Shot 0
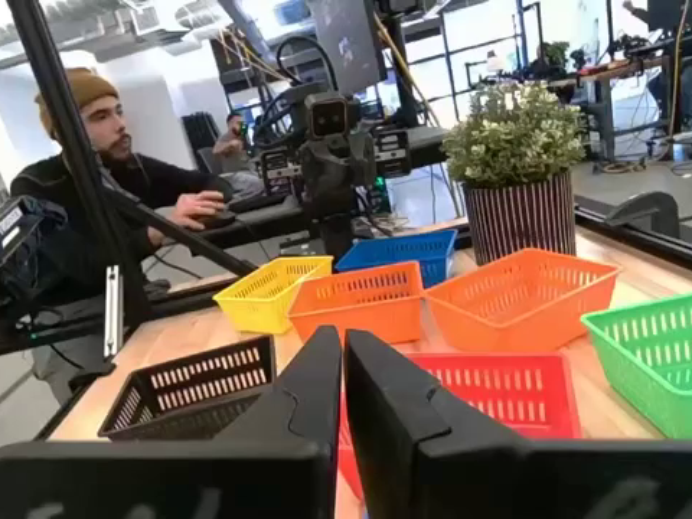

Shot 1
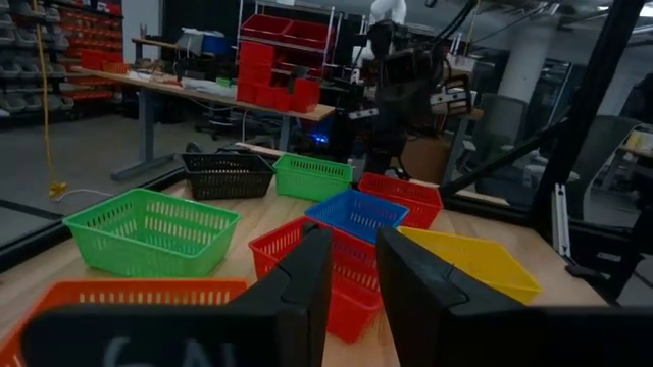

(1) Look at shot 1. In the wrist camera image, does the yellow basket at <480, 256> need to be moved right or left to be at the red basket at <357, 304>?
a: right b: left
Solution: b
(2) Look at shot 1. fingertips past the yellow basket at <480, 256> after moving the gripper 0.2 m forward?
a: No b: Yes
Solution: a
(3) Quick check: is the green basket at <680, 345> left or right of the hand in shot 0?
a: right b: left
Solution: a
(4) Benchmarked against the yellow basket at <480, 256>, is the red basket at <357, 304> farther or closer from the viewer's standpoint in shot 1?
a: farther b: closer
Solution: b
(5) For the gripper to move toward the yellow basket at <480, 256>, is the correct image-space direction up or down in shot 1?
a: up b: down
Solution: b
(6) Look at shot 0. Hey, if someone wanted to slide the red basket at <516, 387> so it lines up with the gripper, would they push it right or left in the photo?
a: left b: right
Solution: a
